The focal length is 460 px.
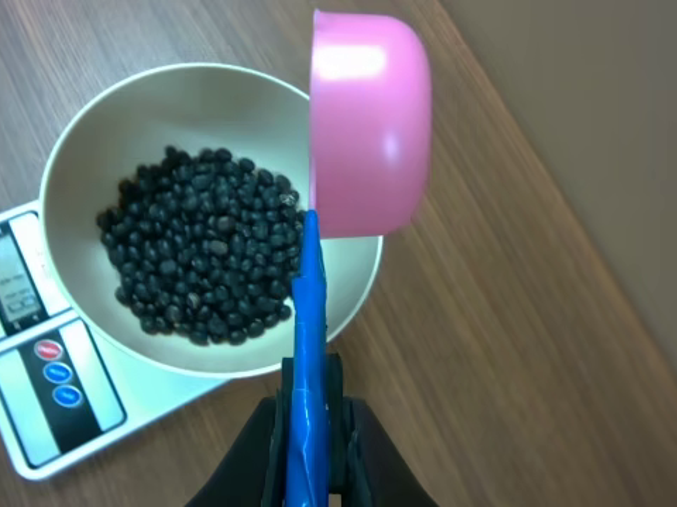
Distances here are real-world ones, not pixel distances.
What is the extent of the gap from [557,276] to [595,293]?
41 mm

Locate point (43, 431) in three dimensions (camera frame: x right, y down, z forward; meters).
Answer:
(-0.163, 0.099, 0.243)

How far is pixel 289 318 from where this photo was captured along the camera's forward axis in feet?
0.910

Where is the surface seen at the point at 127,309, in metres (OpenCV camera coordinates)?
(-0.117, 0.031, 0.248)

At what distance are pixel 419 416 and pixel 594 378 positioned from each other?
166 mm

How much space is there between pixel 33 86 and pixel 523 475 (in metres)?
0.458

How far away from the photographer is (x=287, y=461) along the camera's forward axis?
0.247 feet

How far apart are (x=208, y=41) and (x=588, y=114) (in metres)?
0.327

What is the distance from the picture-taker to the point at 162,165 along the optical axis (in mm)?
279

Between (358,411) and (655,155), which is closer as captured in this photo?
(358,411)

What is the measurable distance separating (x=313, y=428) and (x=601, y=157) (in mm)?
415

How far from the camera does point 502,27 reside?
0.431 meters

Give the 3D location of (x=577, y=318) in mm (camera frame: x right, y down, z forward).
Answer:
(206, 57, 404)

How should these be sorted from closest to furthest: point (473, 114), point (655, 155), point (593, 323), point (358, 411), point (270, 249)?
1. point (358, 411)
2. point (270, 249)
3. point (655, 155)
4. point (593, 323)
5. point (473, 114)

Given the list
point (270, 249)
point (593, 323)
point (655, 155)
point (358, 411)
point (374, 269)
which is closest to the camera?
point (358, 411)

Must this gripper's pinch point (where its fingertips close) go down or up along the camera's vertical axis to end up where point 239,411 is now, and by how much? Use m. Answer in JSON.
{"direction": "down", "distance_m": 0.069}

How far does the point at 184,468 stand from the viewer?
0.903ft

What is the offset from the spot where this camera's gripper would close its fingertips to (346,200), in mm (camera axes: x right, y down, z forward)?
(7, -51, 43)

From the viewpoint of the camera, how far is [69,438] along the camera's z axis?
9.63 inches

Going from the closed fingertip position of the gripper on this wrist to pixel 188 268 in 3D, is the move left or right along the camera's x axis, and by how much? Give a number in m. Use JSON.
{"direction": "left", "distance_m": 0.082}

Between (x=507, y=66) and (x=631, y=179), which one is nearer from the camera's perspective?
(x=631, y=179)

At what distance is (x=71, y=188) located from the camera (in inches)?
8.71

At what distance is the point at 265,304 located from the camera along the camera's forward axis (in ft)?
0.895

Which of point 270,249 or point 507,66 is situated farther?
point 507,66

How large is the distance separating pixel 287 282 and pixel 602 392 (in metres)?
0.290

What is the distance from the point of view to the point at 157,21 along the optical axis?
362mm

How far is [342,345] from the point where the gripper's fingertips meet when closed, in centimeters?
23.8
